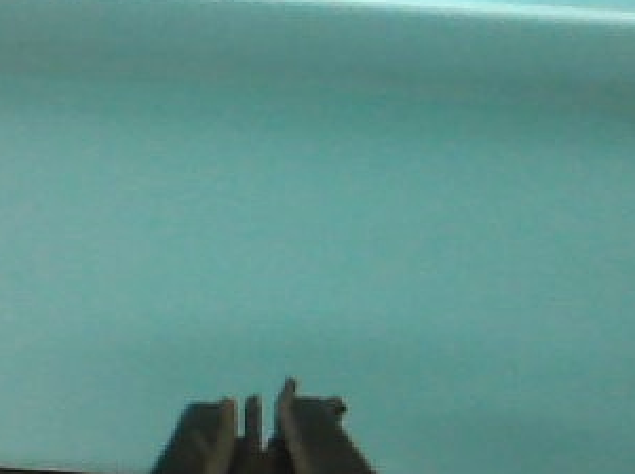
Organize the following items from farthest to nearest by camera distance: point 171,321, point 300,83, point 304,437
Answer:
point 171,321, point 300,83, point 304,437

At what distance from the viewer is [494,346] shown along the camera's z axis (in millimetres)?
177

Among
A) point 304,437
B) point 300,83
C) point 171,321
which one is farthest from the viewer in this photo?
point 171,321

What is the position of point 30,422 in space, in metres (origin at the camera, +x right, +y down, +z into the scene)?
(-0.053, 0.034, 0.188)

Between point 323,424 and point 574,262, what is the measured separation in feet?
0.227

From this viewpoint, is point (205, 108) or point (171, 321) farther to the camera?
point (171, 321)

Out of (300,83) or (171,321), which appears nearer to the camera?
(300,83)

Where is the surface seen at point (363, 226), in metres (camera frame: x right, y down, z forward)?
(0.007, -0.002, 0.164)

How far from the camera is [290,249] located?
0.166 meters

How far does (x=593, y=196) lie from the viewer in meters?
0.161

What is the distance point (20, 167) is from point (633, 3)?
166mm

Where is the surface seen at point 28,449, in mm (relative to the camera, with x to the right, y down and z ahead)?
(-54, 40, 191)

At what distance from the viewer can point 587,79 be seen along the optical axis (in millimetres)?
150

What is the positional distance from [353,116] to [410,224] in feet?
0.069

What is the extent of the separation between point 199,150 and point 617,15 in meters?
0.063

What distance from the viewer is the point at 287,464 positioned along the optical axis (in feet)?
0.350

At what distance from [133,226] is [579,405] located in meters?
0.084

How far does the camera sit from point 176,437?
0.110 metres

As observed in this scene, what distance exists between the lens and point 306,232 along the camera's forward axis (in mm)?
164

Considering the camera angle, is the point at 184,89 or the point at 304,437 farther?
the point at 184,89

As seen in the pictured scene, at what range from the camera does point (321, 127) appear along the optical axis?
154 millimetres

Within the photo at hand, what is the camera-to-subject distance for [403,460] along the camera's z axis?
192 millimetres

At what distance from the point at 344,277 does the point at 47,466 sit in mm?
71
